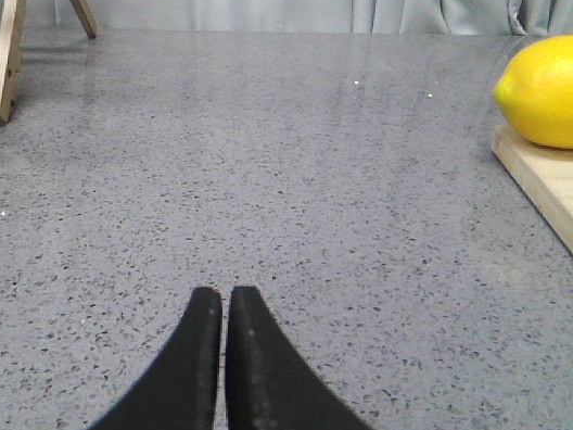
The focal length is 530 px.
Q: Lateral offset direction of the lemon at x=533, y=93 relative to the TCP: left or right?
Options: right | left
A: right
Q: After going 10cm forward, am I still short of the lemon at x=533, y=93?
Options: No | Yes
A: Yes
